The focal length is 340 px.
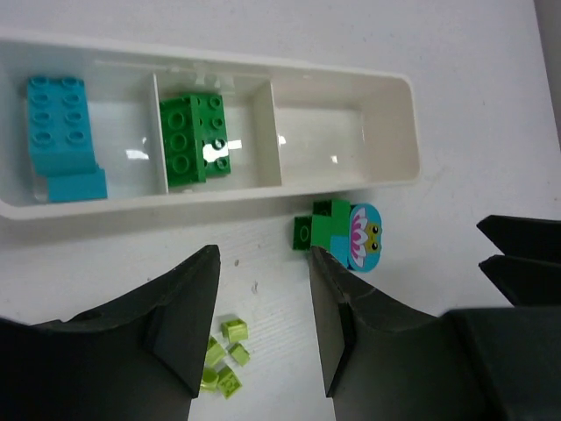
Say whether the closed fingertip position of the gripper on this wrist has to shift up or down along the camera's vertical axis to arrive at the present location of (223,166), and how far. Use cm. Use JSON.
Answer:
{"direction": "up", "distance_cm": 5.5}

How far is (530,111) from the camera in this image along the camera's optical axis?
507 millimetres

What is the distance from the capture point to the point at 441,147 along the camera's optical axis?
410 millimetres

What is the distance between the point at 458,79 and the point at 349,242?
287 mm

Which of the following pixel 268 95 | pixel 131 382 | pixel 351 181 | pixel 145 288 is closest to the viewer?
pixel 131 382

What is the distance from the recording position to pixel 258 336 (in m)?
0.292

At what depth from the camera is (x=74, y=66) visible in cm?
20.3

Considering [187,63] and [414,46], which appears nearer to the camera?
[187,63]

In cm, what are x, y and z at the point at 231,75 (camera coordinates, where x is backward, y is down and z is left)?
(-24.4, -10.0, 3.6)

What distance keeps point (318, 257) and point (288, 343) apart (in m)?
0.204

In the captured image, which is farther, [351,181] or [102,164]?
[351,181]

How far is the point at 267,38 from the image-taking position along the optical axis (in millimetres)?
309

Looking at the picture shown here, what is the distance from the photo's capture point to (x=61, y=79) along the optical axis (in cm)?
21.3

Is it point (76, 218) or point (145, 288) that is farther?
point (76, 218)

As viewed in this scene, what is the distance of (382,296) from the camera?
0.090 m

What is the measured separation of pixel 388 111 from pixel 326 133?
63 millimetres

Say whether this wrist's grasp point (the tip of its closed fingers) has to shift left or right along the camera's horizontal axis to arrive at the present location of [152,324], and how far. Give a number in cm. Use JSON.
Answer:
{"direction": "left", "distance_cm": 2.1}

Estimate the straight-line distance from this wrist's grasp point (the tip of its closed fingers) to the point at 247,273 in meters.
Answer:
0.146

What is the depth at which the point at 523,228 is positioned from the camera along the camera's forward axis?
0.754ft

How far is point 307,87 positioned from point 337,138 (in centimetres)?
6.8

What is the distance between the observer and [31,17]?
22.8 centimetres

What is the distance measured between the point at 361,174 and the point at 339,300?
0.914ft

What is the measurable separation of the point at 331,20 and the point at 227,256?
0.256 metres

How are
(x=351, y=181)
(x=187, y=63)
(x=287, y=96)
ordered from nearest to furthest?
(x=187, y=63) → (x=287, y=96) → (x=351, y=181)

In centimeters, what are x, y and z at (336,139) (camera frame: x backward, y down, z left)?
(-33.7, -7.4, -5.3)

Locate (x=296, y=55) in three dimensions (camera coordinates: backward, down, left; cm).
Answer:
(-32.2, -15.1, -1.4)

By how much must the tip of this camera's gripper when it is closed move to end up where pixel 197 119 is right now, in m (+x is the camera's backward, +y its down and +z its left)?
(-0.099, -0.086, 0.056)
